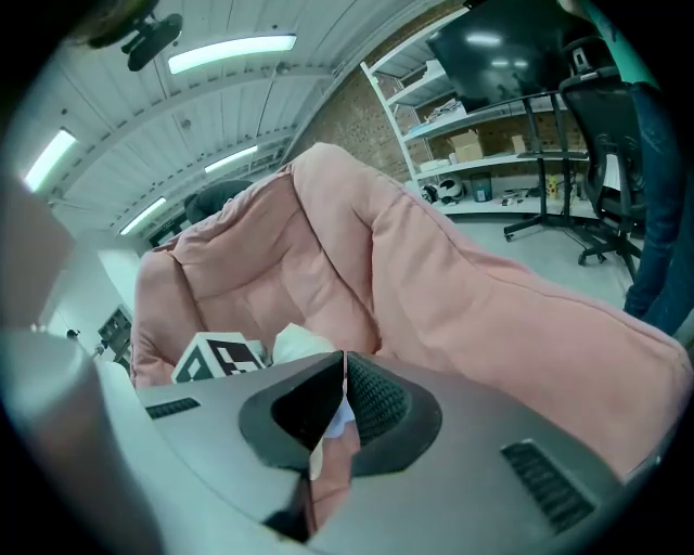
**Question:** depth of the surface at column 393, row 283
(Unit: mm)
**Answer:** I'd say 211 mm.

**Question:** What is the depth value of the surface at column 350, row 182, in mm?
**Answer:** Maybe 272 mm.

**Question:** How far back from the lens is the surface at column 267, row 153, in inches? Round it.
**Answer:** Roughly 142 in.

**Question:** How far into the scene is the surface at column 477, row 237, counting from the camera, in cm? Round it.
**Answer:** Around 120 cm.

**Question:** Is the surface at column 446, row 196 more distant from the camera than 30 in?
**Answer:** yes

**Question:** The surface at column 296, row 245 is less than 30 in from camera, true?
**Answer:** yes

